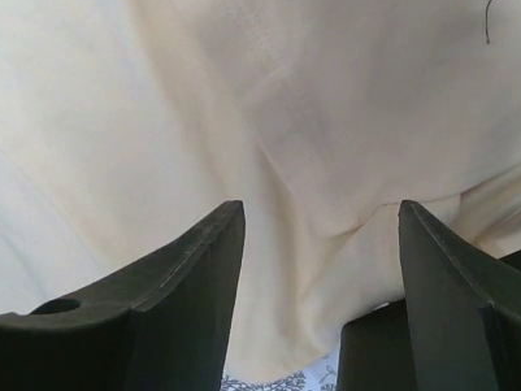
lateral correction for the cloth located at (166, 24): left
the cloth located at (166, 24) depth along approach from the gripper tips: 7.7 cm
